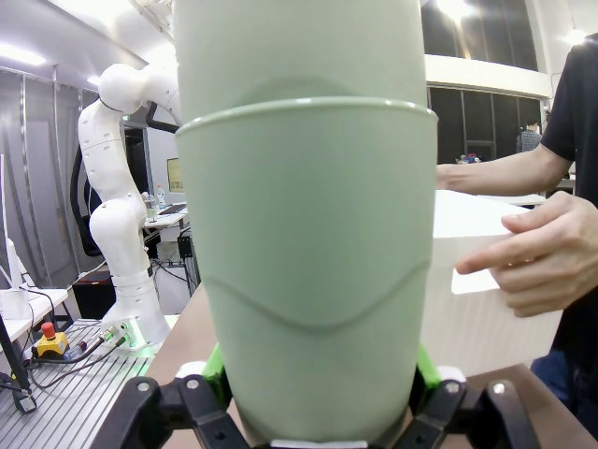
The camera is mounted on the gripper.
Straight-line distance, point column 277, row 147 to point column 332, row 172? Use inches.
approximately 0.5 inches
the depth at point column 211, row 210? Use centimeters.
approximately 7.5 centimeters
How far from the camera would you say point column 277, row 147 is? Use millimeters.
approximately 64 millimeters
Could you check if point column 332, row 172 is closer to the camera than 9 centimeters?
yes
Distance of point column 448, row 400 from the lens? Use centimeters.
approximately 8.7 centimeters
